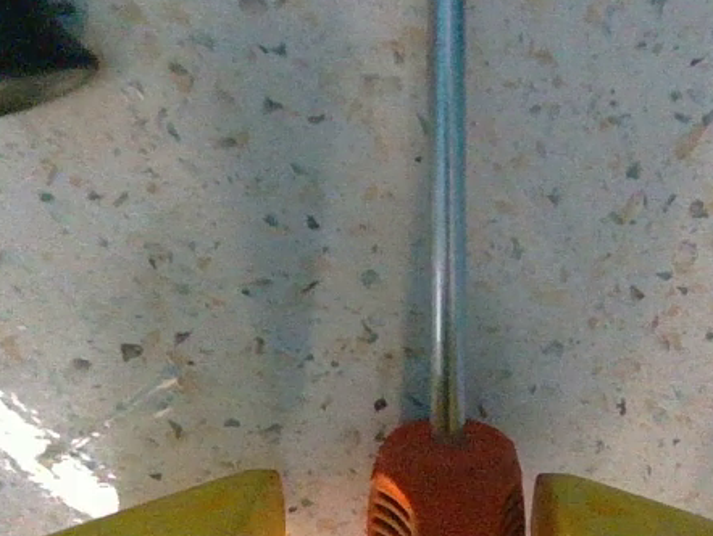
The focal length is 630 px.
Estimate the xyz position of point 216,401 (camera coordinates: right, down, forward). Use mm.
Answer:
(-20, 19, 92)

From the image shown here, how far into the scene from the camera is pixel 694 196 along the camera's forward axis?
0.307 ft

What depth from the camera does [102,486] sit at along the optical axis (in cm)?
9.3

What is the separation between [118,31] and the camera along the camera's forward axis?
79mm

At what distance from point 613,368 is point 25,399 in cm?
8.8

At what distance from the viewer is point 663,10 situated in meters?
0.086

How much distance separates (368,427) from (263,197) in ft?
0.125

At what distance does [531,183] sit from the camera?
0.295 feet

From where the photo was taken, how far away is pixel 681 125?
0.090 meters

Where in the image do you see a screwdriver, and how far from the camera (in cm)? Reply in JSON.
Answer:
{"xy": [446, 535], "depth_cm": 7.9}

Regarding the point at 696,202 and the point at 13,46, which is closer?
the point at 13,46

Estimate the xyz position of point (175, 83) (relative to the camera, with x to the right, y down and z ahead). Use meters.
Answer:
(-0.023, -0.023, 0.081)

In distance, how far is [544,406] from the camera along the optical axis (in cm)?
9.9

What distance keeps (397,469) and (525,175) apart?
1.76 inches

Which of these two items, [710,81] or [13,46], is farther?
[710,81]

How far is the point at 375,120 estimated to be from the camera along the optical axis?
0.279 feet

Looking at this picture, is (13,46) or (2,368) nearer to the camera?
(13,46)

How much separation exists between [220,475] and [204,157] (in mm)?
47
